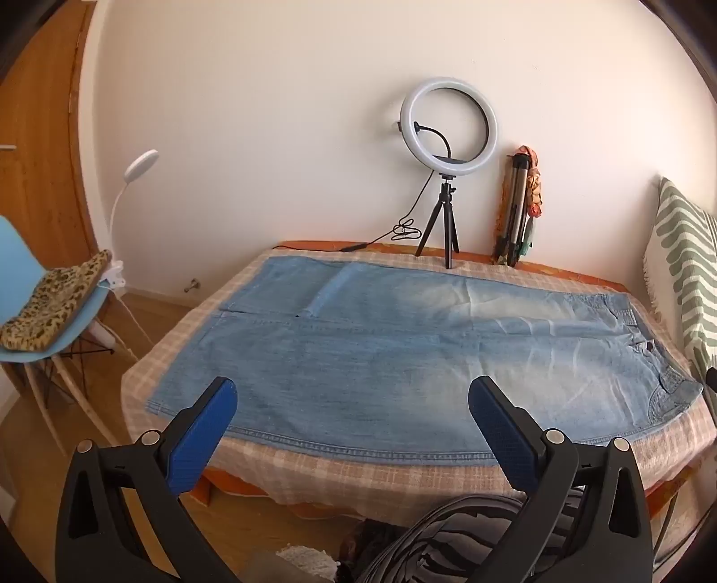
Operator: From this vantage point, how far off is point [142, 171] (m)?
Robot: 0.367 m
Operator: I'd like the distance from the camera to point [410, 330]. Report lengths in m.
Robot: 0.376 m
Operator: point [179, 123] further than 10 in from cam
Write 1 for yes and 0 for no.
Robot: 1
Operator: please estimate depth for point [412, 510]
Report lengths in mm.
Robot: 202 mm
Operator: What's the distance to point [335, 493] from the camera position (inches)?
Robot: 8.5 in
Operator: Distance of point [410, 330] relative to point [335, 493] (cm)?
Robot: 23.5 cm
